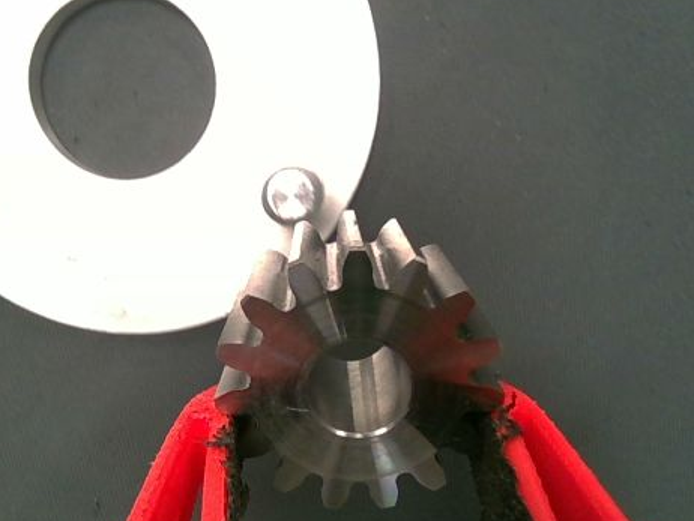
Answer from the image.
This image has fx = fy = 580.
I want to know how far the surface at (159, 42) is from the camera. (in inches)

6.1 inches.

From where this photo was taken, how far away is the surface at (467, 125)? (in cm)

16.5 centimetres.

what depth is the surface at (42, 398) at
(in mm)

168 millimetres.

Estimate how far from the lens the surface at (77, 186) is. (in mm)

154 millimetres.

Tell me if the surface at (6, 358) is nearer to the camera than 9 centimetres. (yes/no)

No.

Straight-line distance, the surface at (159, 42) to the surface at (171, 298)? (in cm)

7.0 centimetres.

